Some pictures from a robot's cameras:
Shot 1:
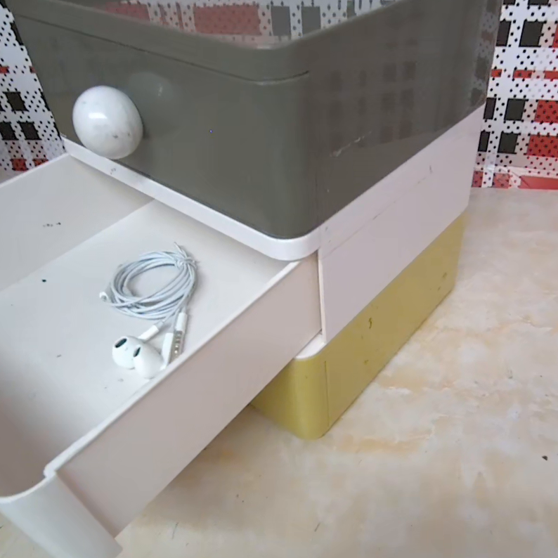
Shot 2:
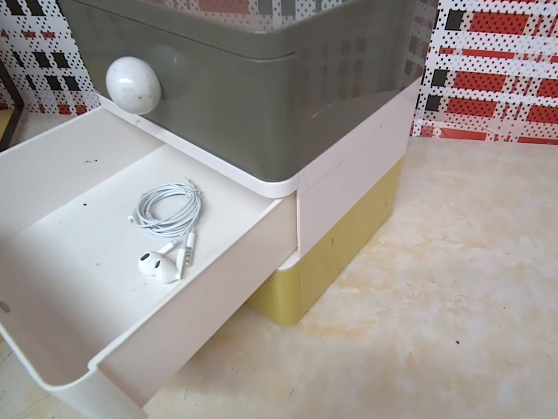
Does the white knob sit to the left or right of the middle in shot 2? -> left
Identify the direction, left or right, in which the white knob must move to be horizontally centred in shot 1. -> right
